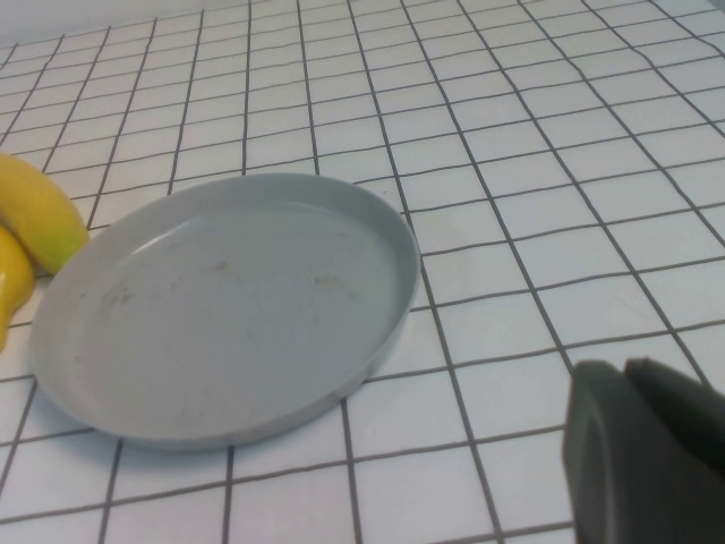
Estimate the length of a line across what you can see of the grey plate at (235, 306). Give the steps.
True size: about 18.5 cm
Opposite edges: (33, 366), (418, 261)
Size in pixels = sqrt((418 - 33)^2 + (366 - 261)^2) = 399 px
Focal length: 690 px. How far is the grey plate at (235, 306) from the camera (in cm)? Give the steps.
Depth = focal length * true size / size in pixels = 690 * 18.5 / 399 = 32.0 cm
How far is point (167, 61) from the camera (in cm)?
61.7
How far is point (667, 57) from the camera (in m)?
0.492
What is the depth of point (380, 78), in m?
0.532
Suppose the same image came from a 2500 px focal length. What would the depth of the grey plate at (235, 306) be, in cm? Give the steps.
Depth = focal length * true size / size in pixels = 2500 * 18.5 / 399 = 115.9 cm
